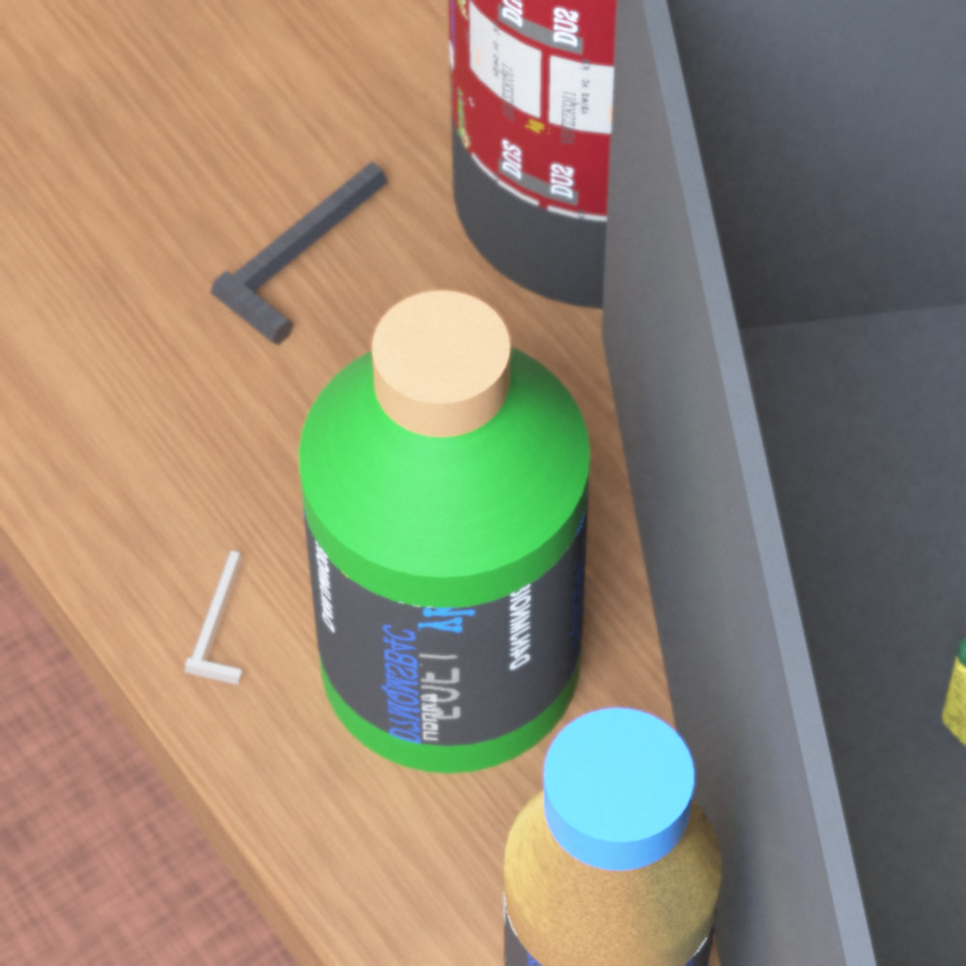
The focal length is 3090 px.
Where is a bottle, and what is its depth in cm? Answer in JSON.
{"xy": [612, 853], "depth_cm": 61.6}
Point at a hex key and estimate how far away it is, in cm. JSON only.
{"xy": [213, 626], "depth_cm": 78.9}
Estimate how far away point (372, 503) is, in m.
0.688
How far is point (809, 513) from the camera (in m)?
0.807
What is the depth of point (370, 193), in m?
0.863
